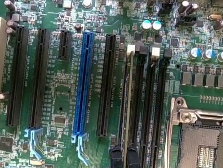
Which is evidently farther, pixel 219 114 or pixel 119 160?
pixel 219 114

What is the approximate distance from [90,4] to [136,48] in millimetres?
61

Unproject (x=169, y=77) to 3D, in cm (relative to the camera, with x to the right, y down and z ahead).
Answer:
(5.3, -0.5, 20.1)

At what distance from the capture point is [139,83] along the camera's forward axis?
19.7 centimetres

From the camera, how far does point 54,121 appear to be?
0.198m

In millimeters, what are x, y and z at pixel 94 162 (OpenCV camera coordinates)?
(-15, 71, 195)

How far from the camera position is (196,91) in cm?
20.0

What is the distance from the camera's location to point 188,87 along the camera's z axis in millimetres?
200

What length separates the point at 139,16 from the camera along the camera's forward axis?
0.674 feet

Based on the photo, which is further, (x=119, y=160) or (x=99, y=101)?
(x=99, y=101)

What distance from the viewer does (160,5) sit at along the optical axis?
0.194 meters

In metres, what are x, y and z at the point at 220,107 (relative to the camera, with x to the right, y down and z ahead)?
(0.098, 0.021, 0.198)

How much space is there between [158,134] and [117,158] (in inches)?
2.56

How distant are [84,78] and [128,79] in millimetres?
39

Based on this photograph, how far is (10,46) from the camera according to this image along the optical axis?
0.202 meters

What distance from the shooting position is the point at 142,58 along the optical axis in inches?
7.60

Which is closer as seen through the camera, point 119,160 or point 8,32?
point 119,160

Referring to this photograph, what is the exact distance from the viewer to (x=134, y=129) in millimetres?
193

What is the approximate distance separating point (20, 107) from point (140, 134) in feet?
0.366

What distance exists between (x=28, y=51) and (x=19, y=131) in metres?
0.075
